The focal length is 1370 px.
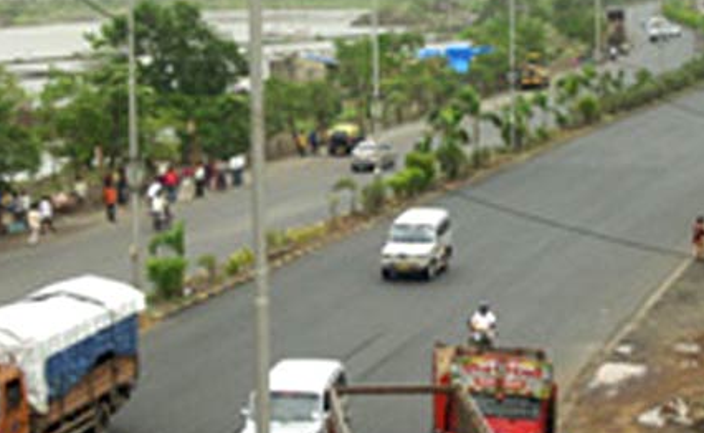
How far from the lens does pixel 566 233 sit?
3931cm

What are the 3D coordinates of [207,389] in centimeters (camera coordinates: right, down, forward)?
(-245, 292, 2339)

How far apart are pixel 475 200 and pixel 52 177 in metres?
15.5

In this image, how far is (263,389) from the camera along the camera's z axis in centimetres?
1194

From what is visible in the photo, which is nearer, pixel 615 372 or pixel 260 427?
pixel 260 427

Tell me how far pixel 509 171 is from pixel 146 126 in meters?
13.8

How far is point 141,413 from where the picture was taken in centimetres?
2210

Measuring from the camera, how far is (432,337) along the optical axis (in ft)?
88.8

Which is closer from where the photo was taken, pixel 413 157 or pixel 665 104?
pixel 413 157

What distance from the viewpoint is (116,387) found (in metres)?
20.8

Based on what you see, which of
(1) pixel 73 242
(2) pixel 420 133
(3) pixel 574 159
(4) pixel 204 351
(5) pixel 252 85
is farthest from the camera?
(2) pixel 420 133

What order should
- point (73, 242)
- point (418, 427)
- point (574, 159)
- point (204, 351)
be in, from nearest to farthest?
point (418, 427) < point (204, 351) < point (73, 242) < point (574, 159)

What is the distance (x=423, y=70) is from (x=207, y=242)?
3935 centimetres

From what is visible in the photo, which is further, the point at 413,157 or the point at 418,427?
the point at 413,157

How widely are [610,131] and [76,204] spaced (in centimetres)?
2738

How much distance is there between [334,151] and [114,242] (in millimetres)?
21642

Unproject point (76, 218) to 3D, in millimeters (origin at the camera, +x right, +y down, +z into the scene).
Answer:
(-8755, 75, 43831)

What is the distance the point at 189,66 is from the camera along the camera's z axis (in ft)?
179

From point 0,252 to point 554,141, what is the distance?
92.3ft

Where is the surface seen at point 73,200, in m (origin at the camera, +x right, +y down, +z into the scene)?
(-9.18, -0.52, 45.42)

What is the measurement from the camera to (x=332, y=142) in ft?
196

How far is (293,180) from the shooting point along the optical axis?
5134 centimetres
